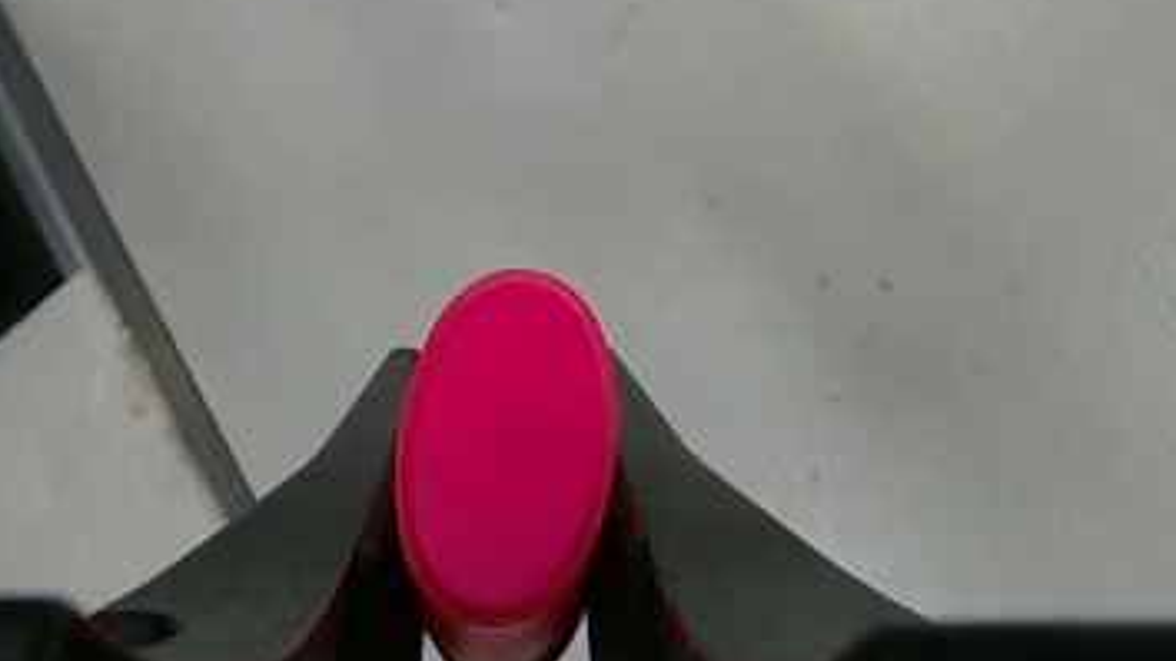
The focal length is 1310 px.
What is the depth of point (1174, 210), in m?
0.309
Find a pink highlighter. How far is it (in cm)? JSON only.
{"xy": [513, 396], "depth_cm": 9.7}
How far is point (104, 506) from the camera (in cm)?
40.3
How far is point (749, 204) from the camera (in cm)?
34.7
